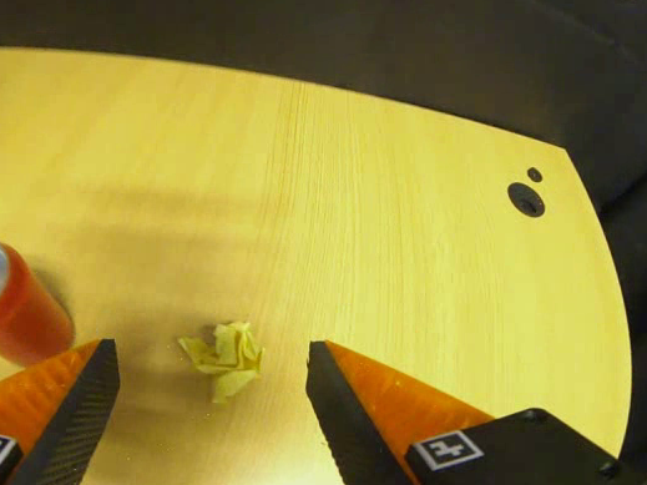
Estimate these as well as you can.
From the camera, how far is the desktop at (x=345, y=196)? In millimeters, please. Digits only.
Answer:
416
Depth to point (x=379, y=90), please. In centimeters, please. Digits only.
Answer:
49.4
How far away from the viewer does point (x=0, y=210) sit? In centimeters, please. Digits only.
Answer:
28.3
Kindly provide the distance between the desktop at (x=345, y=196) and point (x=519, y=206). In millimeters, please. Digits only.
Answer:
251
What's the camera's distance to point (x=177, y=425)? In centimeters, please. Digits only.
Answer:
24.9
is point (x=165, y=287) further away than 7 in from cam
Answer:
yes
